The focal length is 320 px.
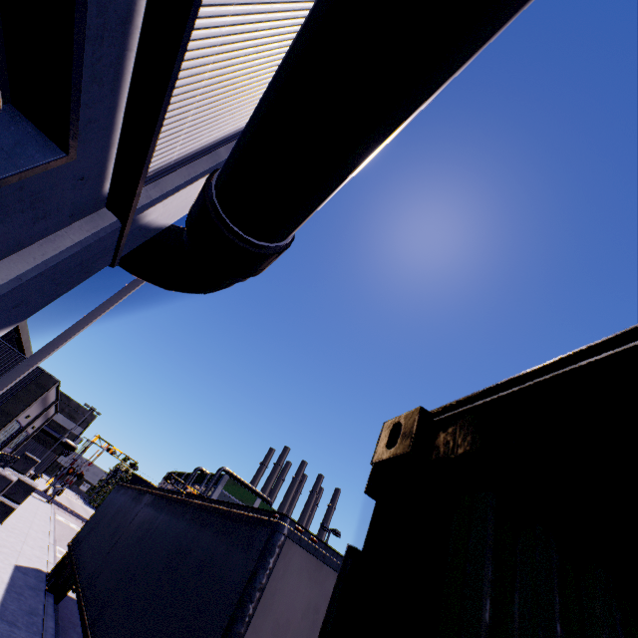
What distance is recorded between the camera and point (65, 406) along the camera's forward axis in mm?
48469

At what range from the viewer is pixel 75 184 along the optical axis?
2.66 metres

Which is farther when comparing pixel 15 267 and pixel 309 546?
pixel 309 546

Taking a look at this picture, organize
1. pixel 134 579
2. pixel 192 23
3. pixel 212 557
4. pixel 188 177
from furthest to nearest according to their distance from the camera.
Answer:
pixel 134 579
pixel 212 557
pixel 188 177
pixel 192 23

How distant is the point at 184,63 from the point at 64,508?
52522 millimetres

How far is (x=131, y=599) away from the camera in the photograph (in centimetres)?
602

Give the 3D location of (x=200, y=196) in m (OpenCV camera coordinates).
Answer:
(-1.30, -1.35, 3.52)

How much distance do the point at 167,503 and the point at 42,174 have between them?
863 centimetres

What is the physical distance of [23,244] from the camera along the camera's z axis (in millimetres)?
2732

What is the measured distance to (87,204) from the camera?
3029mm

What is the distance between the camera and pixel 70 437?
47.4m

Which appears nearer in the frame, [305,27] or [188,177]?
[305,27]

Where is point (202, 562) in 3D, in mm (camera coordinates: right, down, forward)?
(-1873, 3931, 5145)

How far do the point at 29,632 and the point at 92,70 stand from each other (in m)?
12.4

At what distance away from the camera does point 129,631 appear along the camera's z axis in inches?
207

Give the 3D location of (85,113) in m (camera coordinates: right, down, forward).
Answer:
(-1.57, -1.39, 2.15)

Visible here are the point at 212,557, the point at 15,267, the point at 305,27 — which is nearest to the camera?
the point at 305,27

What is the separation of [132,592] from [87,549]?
6.84m

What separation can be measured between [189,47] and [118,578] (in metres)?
9.88

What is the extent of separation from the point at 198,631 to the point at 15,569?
1253cm

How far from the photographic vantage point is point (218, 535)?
5379 millimetres

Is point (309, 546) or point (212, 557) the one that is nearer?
point (309, 546)

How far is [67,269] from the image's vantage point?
127 inches
